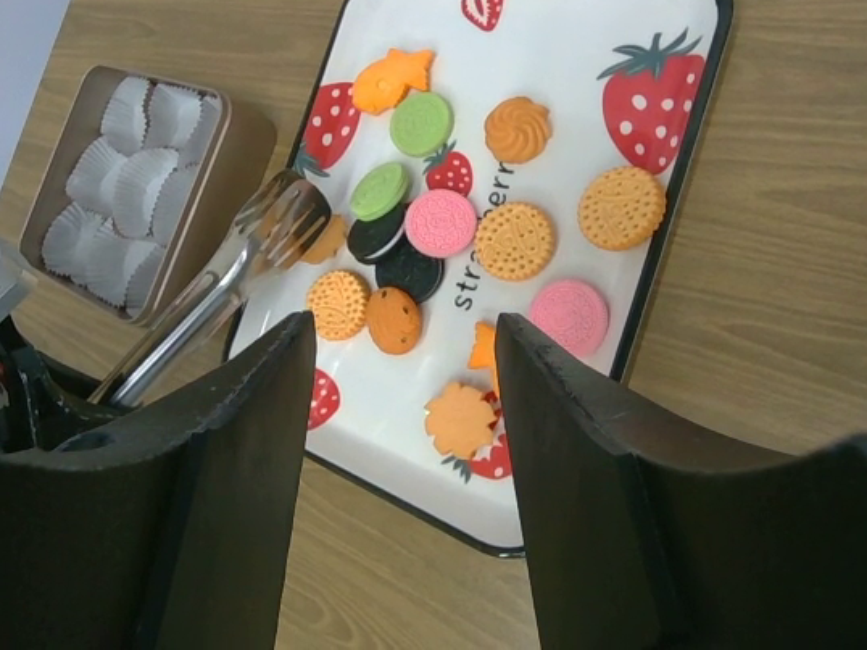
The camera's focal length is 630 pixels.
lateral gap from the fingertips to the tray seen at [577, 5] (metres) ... 0.11 to the right
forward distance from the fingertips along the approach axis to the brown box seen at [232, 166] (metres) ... 0.27
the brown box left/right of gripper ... left
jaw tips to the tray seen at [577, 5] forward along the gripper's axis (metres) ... 0.29
